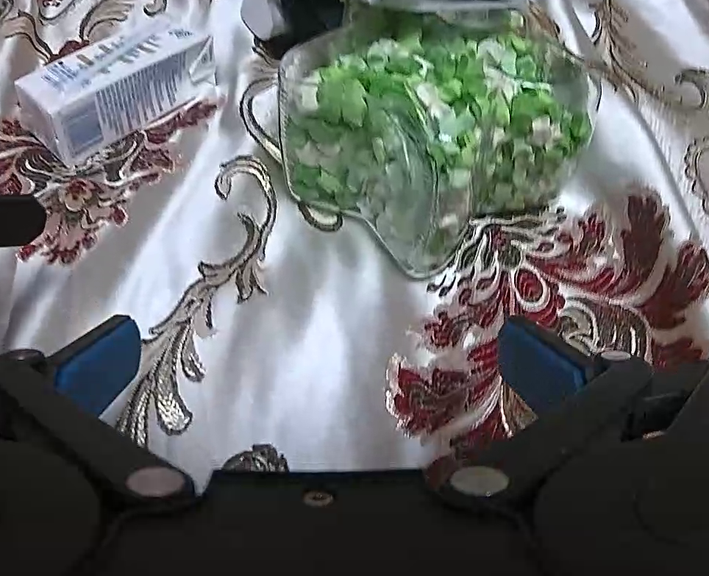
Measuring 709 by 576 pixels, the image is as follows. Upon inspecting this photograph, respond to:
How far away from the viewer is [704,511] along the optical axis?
52 mm

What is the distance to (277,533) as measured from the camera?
0.182ft

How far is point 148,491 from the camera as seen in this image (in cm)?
5.9

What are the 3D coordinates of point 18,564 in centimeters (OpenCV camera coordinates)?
(-3.4, 3.0, 4.4)

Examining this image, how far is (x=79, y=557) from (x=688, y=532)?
0.215ft

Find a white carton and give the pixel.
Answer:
[120,89]

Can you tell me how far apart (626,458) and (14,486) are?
0.249 ft

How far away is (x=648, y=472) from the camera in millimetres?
60

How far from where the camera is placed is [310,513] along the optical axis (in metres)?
0.059

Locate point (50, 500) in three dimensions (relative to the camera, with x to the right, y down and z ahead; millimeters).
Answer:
(-34, 25, 53)

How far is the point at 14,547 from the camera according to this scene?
46mm

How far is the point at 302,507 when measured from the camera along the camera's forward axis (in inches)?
2.37

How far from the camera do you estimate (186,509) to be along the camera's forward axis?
58mm

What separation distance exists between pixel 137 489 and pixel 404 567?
32 mm
